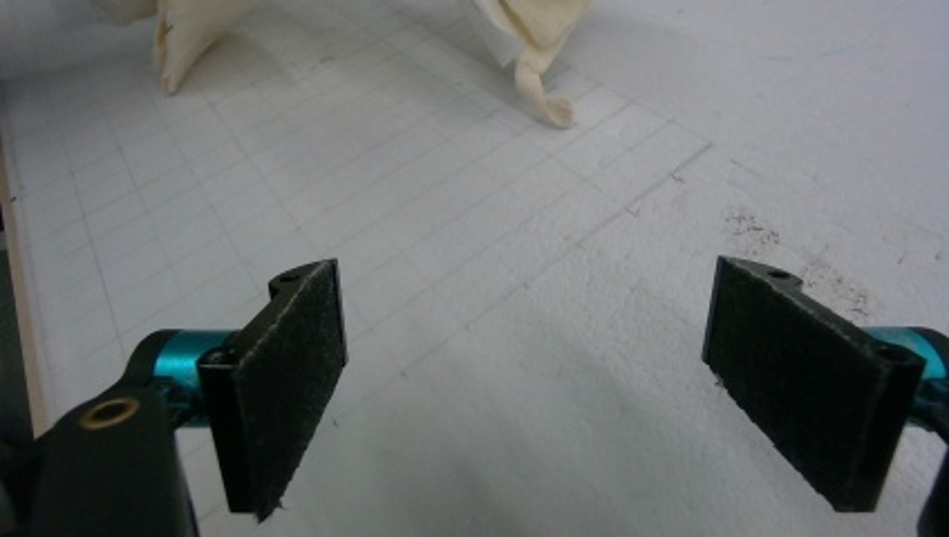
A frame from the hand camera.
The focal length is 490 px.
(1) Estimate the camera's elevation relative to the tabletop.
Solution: approx. 131 millimeters
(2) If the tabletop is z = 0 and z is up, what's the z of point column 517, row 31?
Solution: approx. 25 millimeters
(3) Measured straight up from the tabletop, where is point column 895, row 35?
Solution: approx. 0 millimeters
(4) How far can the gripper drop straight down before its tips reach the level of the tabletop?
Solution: approx. 37 millimeters
